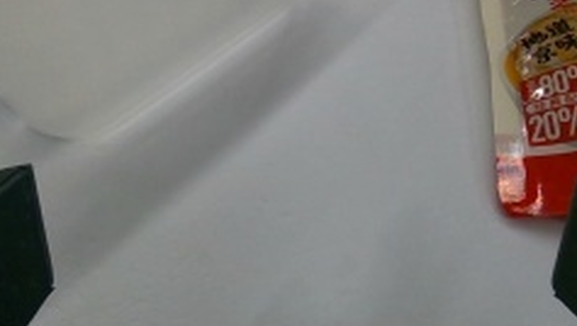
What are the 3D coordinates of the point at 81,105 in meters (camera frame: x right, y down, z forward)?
(-0.073, -0.020, 0.183)

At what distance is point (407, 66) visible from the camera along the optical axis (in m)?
0.210

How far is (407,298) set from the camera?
149 millimetres

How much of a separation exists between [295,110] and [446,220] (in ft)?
0.223

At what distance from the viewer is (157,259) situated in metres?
0.161

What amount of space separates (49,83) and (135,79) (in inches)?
1.19

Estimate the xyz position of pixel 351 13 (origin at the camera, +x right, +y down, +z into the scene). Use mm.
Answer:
(27, -64, 234)

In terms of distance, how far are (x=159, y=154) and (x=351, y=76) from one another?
7.9 cm

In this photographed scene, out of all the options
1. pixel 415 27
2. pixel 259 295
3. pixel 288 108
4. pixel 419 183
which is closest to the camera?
pixel 259 295

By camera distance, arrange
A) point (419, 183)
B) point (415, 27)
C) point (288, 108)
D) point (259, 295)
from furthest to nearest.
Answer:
1. point (415, 27)
2. point (288, 108)
3. point (419, 183)
4. point (259, 295)

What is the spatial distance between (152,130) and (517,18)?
5.56 inches

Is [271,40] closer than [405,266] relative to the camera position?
No

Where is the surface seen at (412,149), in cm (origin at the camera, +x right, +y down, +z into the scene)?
(4.2, -0.4, 18.3)

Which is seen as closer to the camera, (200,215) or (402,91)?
(200,215)

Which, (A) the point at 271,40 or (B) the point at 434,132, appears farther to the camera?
(A) the point at 271,40

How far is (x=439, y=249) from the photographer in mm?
158

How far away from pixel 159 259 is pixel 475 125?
0.385 feet

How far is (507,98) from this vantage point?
18.3cm

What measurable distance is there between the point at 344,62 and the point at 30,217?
152 mm

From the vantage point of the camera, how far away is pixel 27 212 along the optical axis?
84 mm

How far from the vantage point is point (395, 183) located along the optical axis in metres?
0.174

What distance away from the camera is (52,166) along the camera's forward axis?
18.7 cm

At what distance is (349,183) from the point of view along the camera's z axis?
0.575 feet
